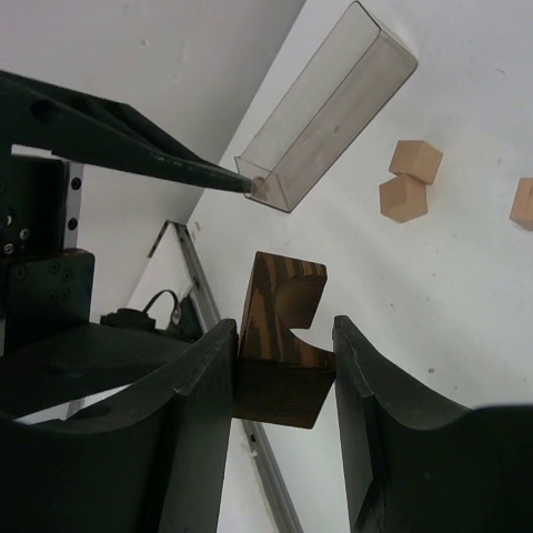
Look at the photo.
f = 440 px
- I want to know how far the light tan cube near (402, 194) is from the camera.
- Depth: 14.7 inches.
- What's the actual width across the light tan cube near (402, 194)?
- 1.6 inches, roughly.
